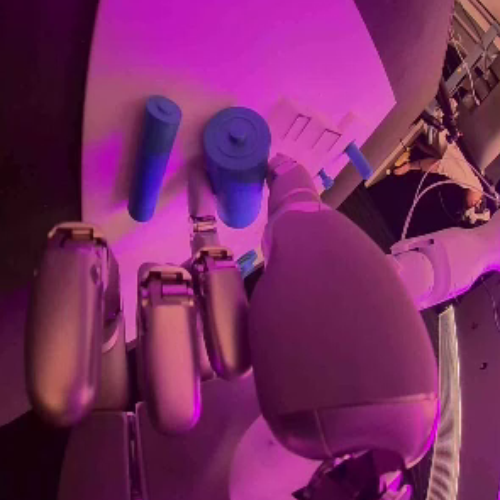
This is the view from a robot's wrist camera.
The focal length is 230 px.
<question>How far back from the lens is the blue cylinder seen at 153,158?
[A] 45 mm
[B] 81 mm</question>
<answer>B</answer>
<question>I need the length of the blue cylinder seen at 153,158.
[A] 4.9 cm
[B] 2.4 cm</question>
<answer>A</answer>
